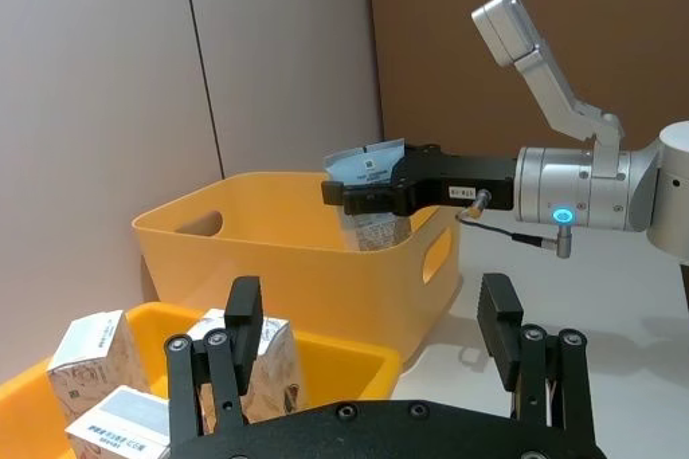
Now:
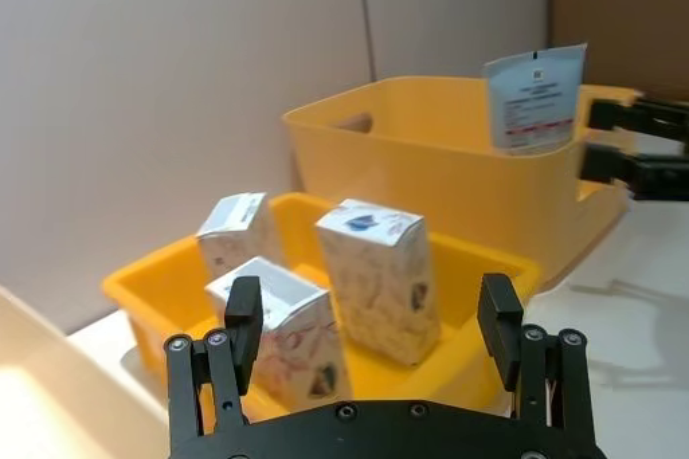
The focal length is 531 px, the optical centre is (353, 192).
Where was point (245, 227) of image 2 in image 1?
[104, 352]
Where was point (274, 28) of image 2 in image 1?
[118, 137]
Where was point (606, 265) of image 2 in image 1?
[452, 337]
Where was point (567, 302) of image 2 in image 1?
[424, 379]
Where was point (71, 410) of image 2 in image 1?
out of view
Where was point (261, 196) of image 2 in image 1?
[118, 314]
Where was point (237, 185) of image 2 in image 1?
[81, 306]
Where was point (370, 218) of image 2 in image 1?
hidden
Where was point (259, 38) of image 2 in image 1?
[103, 147]
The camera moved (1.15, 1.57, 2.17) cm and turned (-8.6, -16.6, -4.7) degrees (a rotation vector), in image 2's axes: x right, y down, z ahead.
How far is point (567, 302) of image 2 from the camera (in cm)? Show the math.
Match in image 1: (424, 379)
Lens distortion: small
With the camera's turn undone = (424, 379) rotated by (8.6, 16.6, 4.7) degrees = (571, 316)
Shift in y = 316 - 302 = 14 px
Pixels from centre = 316 - 192 = 124 px
Depth = (focal length * move down - pixels from centre * move ahead) / shift = (531 * 1.57 - 124 * 2.17) / 14 = (833.67 - 269.08) / 14 = 564.59 / 14 = 40.3 cm
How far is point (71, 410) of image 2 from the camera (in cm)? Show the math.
Match in image 1: out of view, so can't triangulate
Depth ≈ 32.9 cm
